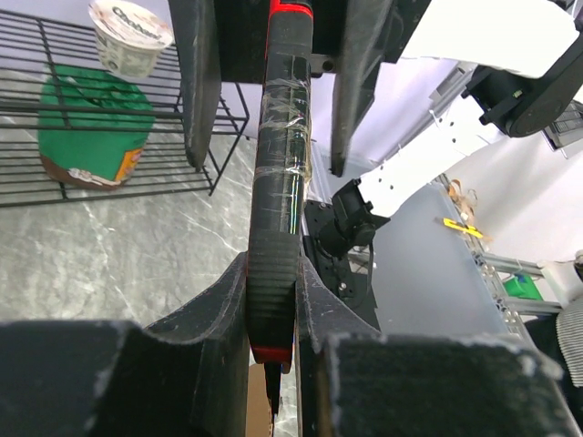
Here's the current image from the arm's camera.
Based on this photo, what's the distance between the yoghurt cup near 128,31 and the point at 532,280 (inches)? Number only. 42.3
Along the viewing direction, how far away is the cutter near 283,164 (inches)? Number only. 4.5
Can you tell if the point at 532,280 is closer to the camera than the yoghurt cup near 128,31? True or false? False.
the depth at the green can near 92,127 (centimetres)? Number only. 39.3
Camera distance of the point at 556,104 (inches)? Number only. 15.1
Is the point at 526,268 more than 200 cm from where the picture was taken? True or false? False.
